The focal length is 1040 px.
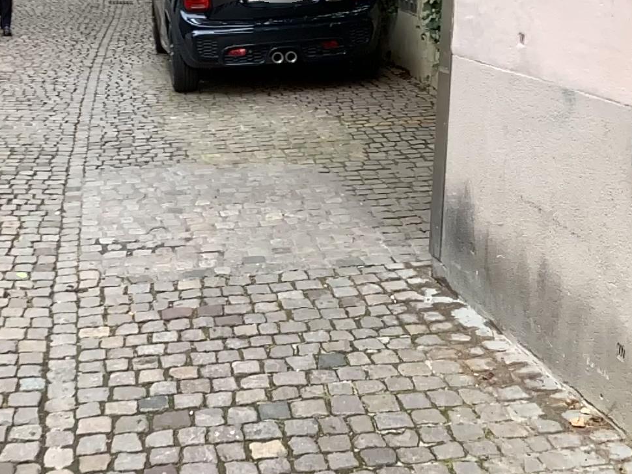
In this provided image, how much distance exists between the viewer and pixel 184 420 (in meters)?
3.05

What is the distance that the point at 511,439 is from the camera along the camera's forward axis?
2.95 metres

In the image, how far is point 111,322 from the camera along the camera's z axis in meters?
3.73

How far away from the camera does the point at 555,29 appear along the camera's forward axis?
3155 millimetres

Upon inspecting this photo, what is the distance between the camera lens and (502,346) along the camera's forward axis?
3.52m

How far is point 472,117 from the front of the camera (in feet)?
12.2

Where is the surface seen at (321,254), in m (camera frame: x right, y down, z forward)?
(0.02, 0.07, 4.47)

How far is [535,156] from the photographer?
131 inches

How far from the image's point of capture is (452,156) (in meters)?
3.94

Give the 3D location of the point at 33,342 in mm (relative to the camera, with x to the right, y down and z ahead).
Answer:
(-983, 369, 3553)

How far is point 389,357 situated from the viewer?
347 cm

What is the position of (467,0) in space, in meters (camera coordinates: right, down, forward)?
(0.52, -0.82, 3.67)
